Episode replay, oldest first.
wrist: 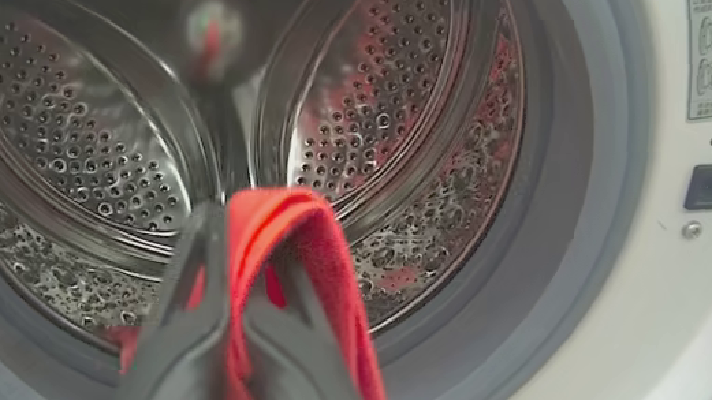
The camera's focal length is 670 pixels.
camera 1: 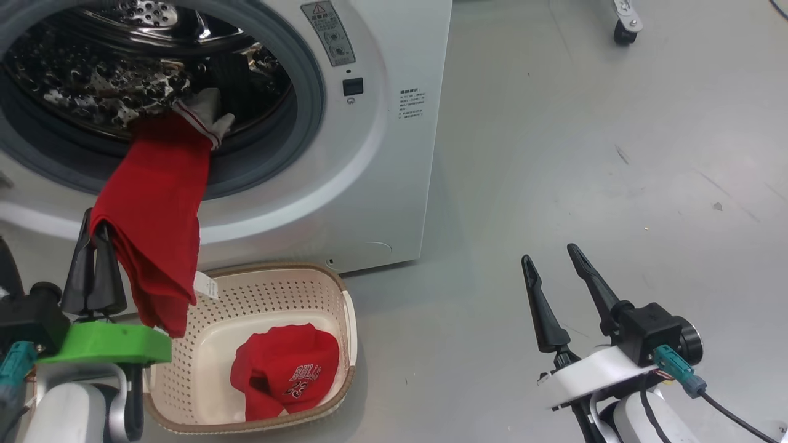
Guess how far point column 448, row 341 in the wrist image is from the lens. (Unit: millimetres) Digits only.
345
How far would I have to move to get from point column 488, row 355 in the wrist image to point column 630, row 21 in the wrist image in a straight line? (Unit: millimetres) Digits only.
158
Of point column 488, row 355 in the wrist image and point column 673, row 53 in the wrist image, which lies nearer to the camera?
point column 673, row 53 in the wrist image
